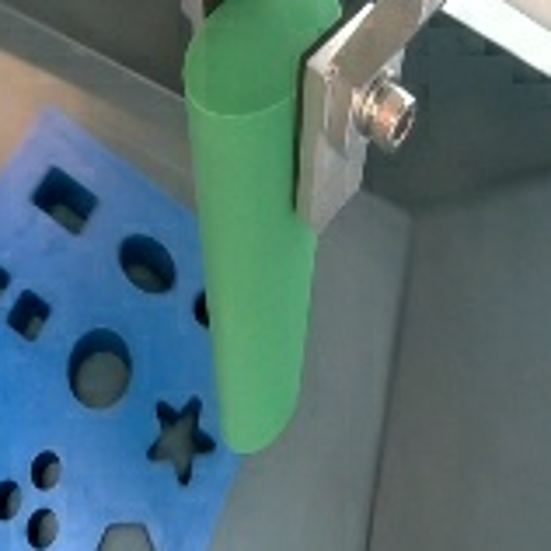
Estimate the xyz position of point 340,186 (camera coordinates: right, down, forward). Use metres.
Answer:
(0.015, -0.016, 0.132)

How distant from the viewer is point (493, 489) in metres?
0.395

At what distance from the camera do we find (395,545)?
0.418 meters

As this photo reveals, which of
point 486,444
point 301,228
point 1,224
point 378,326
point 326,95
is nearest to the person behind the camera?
point 326,95

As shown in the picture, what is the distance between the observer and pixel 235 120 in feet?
0.384

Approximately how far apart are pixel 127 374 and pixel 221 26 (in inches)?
12.46

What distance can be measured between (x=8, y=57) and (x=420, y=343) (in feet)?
1.330

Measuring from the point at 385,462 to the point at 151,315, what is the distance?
20.9 cm

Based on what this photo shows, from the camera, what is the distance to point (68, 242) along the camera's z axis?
0.386 m

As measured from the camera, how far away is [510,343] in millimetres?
427

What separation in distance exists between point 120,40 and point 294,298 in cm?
37.6

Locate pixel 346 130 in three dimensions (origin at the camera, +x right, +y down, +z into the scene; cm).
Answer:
(1.5, -2.3, 11.7)

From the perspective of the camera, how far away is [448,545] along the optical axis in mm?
397

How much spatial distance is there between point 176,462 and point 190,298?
93 mm

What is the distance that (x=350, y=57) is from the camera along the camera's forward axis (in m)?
0.113

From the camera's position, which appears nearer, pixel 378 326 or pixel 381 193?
pixel 378 326

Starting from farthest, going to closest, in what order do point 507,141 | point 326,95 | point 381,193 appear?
1. point 381,193
2. point 507,141
3. point 326,95

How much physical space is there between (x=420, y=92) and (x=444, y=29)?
0.046 m

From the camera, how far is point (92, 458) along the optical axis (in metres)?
0.353

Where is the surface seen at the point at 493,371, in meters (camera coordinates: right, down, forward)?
(0.167, 0.055, 0.427)

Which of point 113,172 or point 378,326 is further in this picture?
point 378,326

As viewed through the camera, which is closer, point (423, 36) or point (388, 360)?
point (423, 36)

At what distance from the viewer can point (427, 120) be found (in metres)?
0.460
